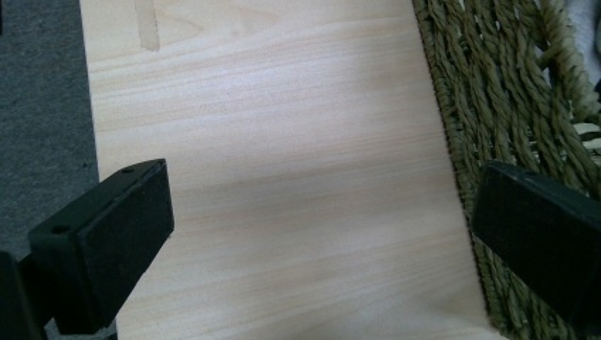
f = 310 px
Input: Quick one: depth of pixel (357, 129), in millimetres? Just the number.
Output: 165
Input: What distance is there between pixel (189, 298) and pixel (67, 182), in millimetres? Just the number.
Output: 794
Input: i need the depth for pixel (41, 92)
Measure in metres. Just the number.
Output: 0.772
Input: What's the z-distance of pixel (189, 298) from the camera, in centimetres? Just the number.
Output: 14.6
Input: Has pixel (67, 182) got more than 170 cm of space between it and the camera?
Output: No.
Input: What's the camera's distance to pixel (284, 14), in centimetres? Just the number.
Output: 17.1
